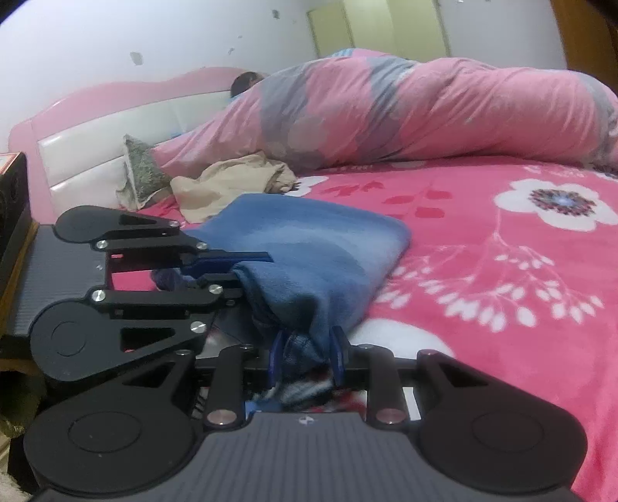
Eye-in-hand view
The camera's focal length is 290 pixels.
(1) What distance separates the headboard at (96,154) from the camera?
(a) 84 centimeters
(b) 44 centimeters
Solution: (a)
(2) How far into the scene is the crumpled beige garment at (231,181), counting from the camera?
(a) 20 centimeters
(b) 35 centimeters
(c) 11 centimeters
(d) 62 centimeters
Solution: (d)
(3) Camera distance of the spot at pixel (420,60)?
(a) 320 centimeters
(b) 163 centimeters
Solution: (b)
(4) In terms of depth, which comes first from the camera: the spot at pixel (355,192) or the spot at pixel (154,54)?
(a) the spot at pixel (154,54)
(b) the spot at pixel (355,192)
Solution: (b)
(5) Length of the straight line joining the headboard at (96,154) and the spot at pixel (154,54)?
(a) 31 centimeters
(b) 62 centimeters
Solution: (b)
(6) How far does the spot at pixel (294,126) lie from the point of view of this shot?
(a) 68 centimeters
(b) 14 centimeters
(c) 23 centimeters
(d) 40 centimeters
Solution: (a)
